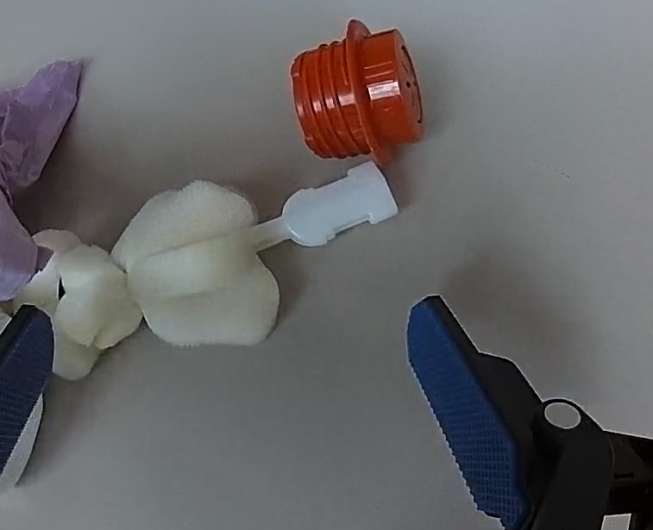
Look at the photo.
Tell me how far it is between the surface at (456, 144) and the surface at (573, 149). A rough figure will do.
4 centimeters
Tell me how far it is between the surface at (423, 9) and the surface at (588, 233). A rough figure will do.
12 centimeters
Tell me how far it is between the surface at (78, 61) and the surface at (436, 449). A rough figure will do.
22 centimeters
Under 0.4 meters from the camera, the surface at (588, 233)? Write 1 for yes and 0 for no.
1
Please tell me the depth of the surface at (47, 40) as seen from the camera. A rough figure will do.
23 centimeters
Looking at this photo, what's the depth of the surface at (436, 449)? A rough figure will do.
13 centimeters
